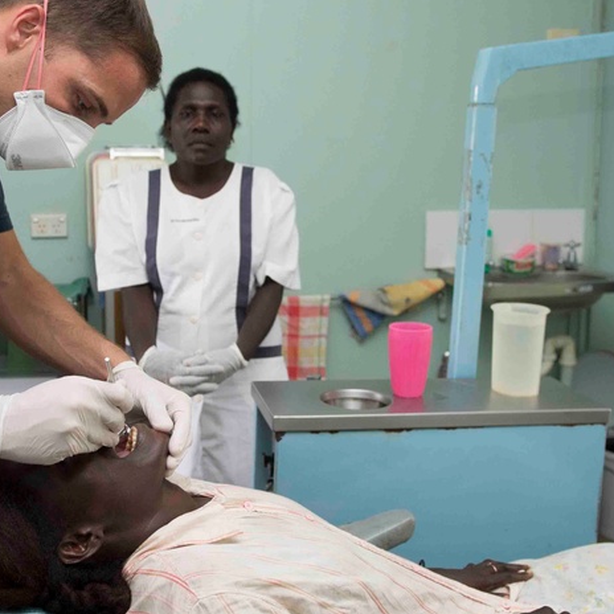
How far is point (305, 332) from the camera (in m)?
3.299
